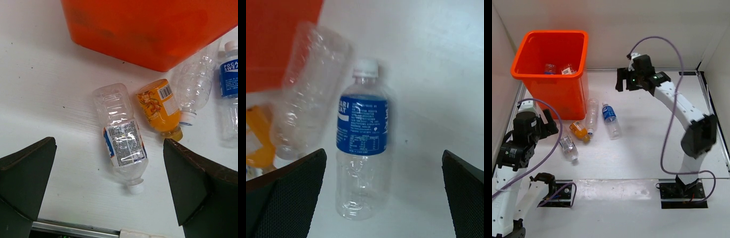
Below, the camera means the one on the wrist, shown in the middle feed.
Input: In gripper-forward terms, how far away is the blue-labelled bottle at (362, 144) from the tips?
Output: Approximately 66mm.
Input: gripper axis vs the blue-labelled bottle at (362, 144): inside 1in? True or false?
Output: false
